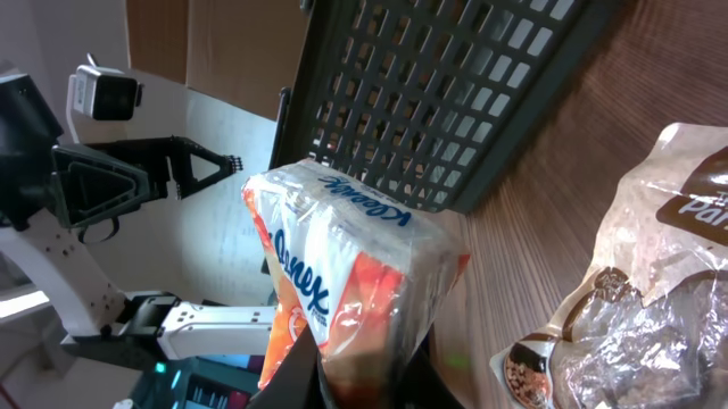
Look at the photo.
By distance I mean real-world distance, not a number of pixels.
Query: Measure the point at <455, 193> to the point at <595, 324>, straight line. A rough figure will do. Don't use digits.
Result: Eleven inches.
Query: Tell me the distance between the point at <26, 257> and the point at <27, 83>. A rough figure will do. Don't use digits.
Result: Eight inches.
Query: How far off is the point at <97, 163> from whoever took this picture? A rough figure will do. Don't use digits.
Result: Eleven inches.
